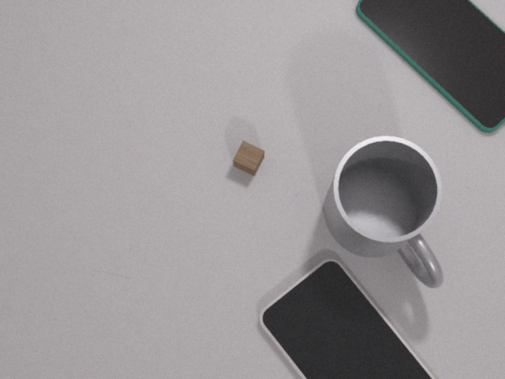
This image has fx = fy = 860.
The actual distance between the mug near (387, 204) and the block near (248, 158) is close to eleven centimetres.
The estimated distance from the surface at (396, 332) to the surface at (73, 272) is twenty-four centimetres.
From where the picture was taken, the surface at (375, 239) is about fifty-six centimetres away.
